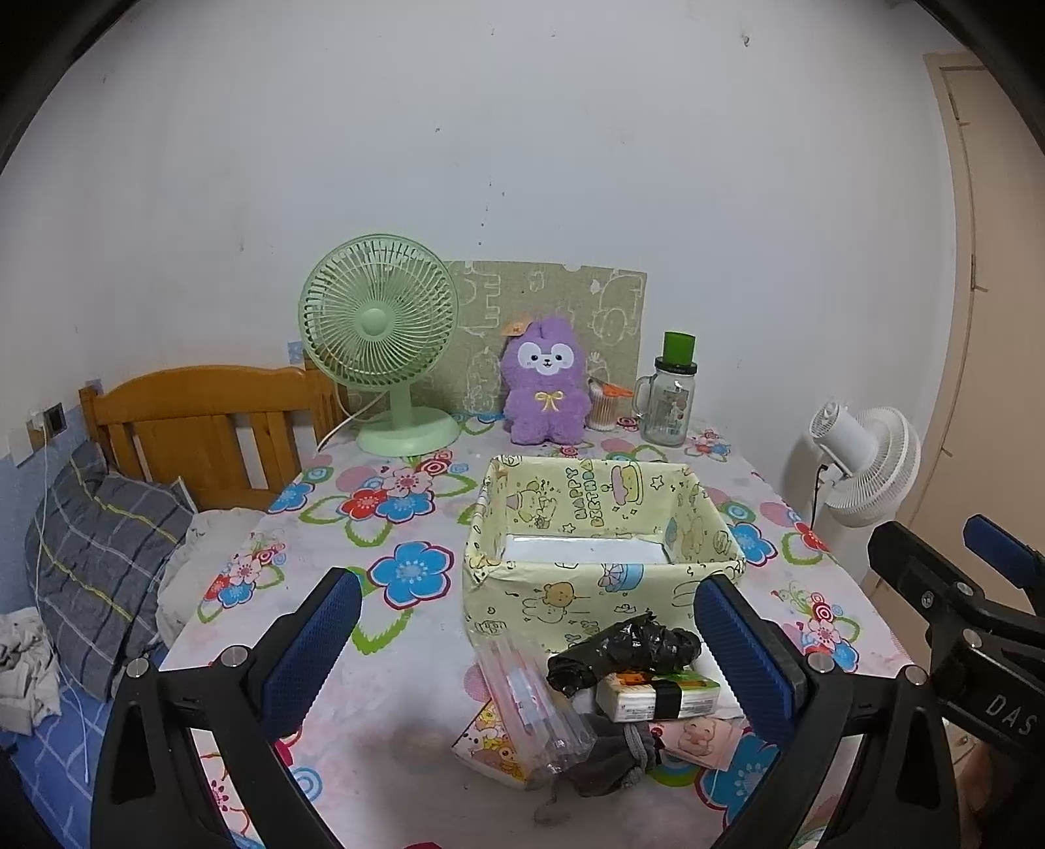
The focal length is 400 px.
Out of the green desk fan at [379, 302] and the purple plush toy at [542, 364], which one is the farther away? purple plush toy
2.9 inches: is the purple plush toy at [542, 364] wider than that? yes
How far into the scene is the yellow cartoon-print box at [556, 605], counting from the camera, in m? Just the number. 0.253
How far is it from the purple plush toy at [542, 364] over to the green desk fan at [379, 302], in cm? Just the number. 27.5
